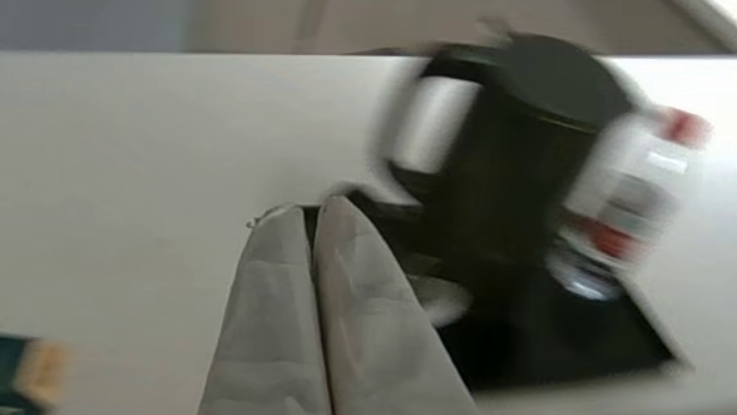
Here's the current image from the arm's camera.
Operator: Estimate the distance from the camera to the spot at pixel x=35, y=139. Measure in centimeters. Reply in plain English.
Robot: About 84.7 centimetres from the camera.
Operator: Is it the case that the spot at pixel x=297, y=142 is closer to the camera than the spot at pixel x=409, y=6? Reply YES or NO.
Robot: YES
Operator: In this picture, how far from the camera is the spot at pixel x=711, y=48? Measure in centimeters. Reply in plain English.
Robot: I'd say 161.0 centimetres.
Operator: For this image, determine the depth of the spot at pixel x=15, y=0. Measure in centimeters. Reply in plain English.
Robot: 196.8 centimetres from the camera.
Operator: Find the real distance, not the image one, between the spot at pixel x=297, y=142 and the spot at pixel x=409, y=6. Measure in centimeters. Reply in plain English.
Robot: Straight line: 164.5 centimetres.
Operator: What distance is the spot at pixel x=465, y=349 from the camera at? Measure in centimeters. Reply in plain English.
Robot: Somewhere near 80.3 centimetres.
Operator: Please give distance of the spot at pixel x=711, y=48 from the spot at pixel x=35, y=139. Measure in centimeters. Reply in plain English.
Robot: It comes to 124.9 centimetres.
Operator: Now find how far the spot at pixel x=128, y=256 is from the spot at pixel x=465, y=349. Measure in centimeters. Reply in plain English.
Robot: I'd say 33.8 centimetres.
